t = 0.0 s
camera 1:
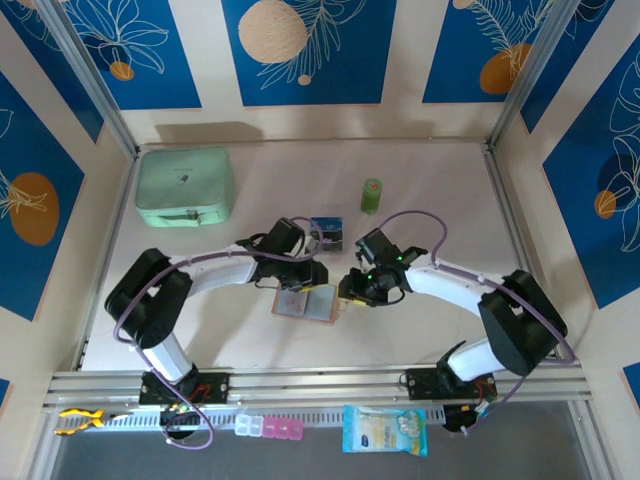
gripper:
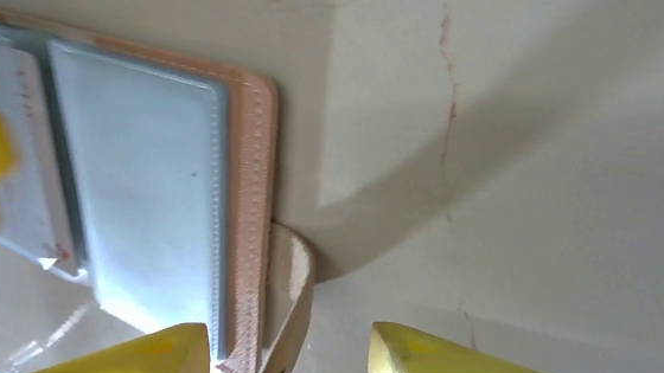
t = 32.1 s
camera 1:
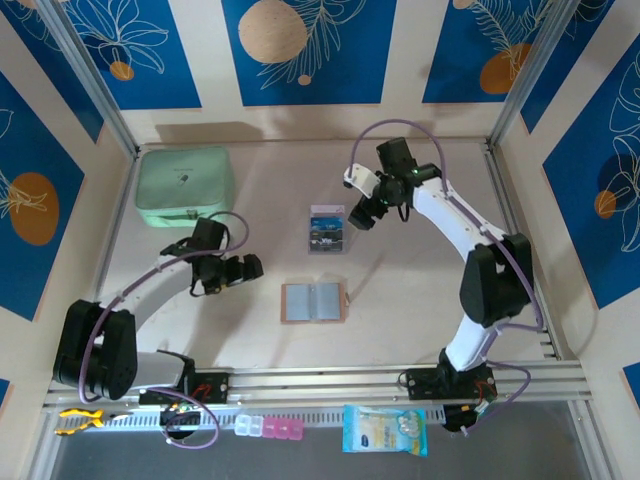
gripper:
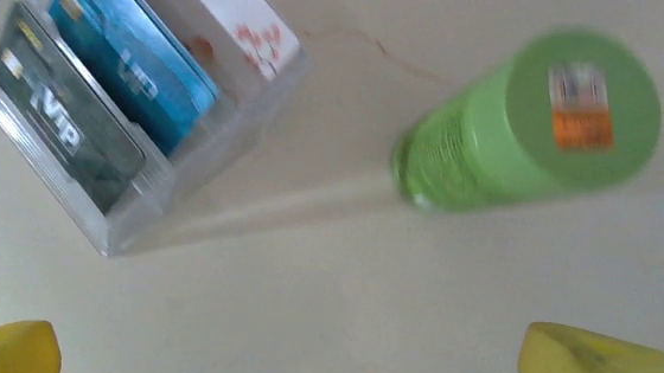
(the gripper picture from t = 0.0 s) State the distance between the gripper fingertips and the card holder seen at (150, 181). 6.2 centimeters.
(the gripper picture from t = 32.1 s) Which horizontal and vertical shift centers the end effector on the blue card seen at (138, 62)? 6.1 centimeters to the left, 3.1 centimeters up.
